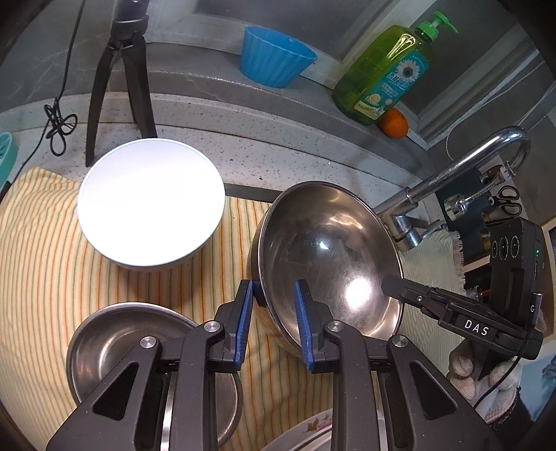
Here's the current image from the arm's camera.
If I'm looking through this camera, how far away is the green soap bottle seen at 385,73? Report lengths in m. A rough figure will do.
0.23 m
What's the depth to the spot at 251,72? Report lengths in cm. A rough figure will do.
24 cm
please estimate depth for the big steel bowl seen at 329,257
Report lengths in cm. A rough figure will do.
19 cm
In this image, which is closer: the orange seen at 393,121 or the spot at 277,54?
the spot at 277,54
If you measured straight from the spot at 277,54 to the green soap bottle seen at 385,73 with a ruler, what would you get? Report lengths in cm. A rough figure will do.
17 cm
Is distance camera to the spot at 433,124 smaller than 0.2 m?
no
